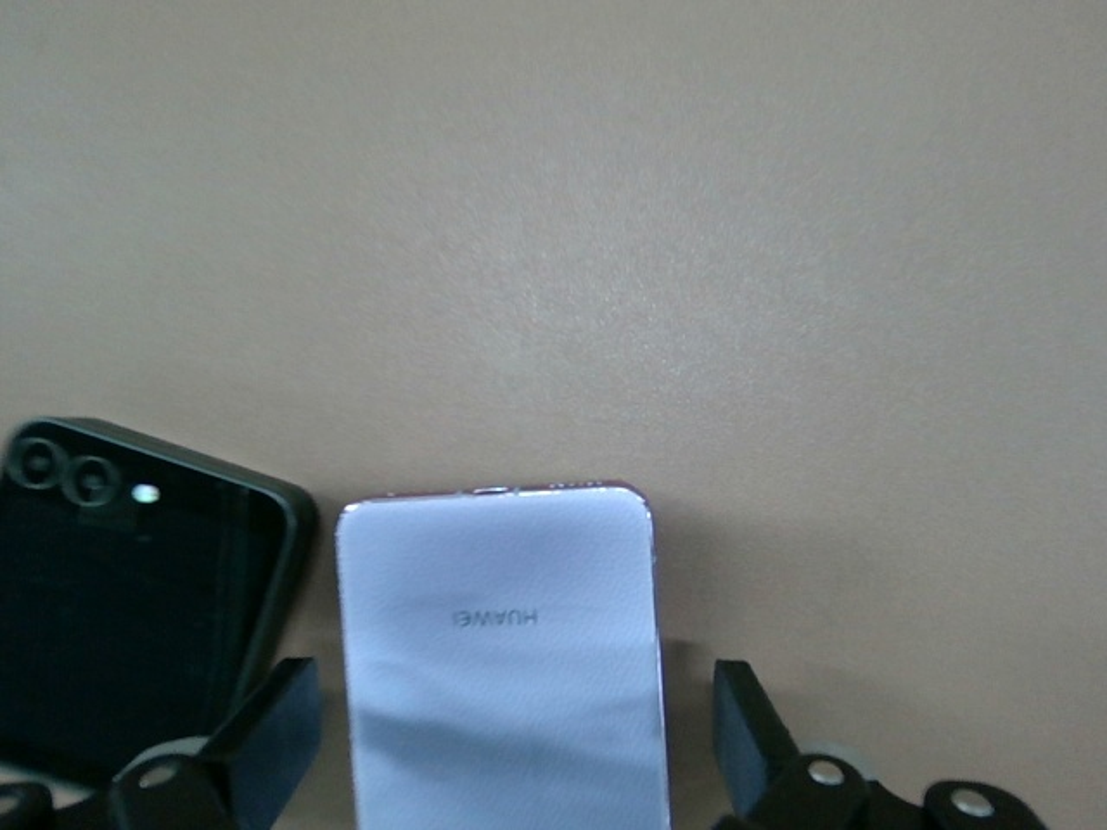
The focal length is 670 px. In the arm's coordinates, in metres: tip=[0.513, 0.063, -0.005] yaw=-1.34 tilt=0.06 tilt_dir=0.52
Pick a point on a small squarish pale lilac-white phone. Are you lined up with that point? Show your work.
Small squarish pale lilac-white phone: at (502, 657)
Where the gripper would land: (516, 675)
Gap right in the picture ≈ -0.001 m
Gap up in the picture ≈ 0.013 m
Picture right, in the arm's axes = (cos(yaw), sin(yaw)) = (cos(-1.34), sin(-1.34)) = (0.229, -0.973)
Picture up, in the arm's axes = (-sin(yaw), cos(yaw)) = (0.973, 0.229)
Move = gap right × picture right + gap up × picture up = -0.001 × (0.229, -0.973) + 0.013 × (0.973, 0.229) = (0.012, 0.004) m
New position = tip + move = (0.513, 0.063) + (0.012, 0.004) = (0.525, 0.067) m
Distance to move = √(0.012² + 0.004²) = 0.013 m
Lined up (within 0.02 m)? 0.013 < 0.02, so yes
